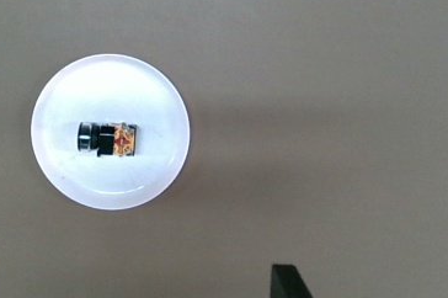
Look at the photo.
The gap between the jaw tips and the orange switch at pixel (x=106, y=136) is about 383 mm.
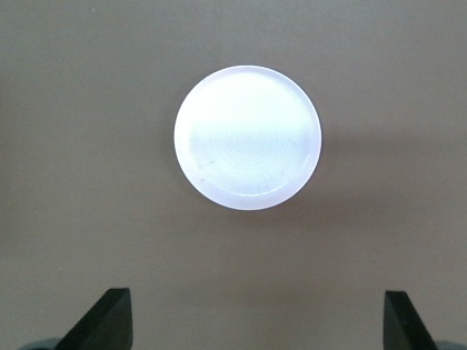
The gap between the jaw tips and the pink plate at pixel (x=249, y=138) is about 390 mm.
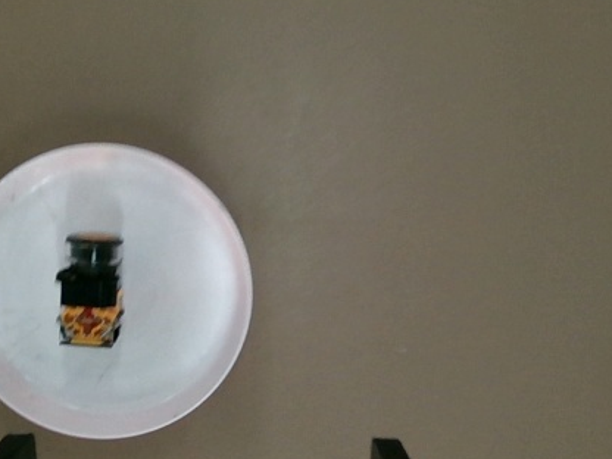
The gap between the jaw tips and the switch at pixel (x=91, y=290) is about 197 mm.
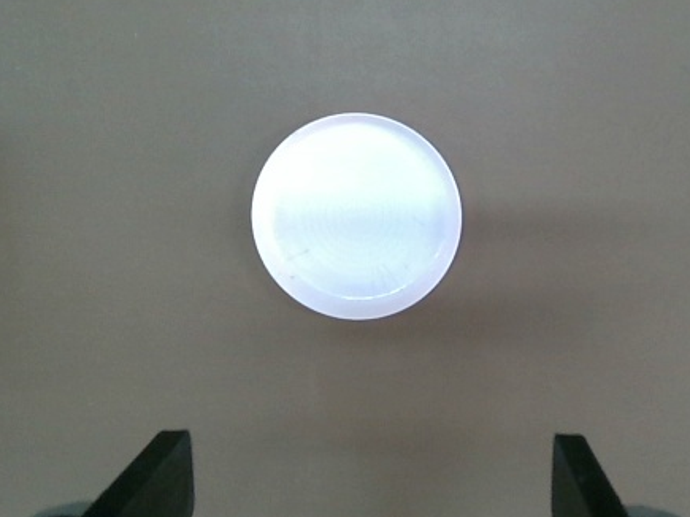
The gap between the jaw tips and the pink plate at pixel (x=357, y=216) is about 390 mm.
